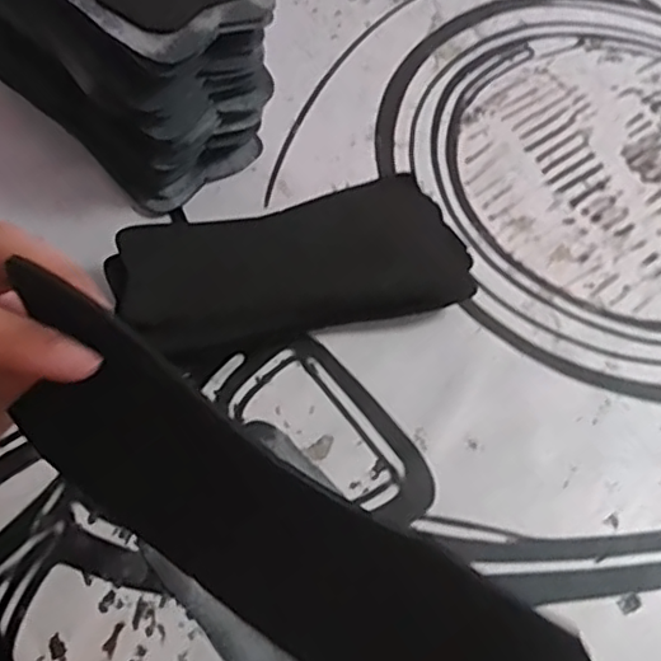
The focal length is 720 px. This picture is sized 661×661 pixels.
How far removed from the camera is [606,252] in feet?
1.635

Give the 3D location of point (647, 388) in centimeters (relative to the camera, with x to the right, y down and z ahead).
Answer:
(19.3, 3.3, 45.4)

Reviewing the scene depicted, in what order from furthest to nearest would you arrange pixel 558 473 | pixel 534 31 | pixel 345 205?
pixel 534 31, pixel 345 205, pixel 558 473

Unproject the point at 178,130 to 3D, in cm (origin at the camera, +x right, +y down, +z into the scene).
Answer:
(-9.4, -12.4, 42.9)

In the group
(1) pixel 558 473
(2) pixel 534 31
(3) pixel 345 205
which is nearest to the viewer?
(1) pixel 558 473

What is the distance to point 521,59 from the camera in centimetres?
58.5

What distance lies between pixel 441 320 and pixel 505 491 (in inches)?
4.25

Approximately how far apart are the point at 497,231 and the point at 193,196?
8.36 inches

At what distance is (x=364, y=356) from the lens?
44.0 centimetres

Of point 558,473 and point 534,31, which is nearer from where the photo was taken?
point 558,473

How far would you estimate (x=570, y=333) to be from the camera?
0.467 meters

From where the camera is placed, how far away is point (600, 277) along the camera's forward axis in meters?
0.490

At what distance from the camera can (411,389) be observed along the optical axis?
0.437m

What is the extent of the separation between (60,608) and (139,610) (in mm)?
39

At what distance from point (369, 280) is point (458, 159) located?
159mm

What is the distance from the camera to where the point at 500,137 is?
54.2cm

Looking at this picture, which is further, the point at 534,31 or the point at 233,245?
the point at 534,31

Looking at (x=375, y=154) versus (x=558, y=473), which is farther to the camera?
(x=375, y=154)

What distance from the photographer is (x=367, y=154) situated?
52.4cm

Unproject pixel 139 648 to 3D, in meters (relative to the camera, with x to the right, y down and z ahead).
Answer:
(-0.094, 0.153, 0.360)

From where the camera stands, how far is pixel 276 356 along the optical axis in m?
0.438

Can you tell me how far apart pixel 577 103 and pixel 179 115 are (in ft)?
1.068

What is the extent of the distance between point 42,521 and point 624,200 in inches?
17.18
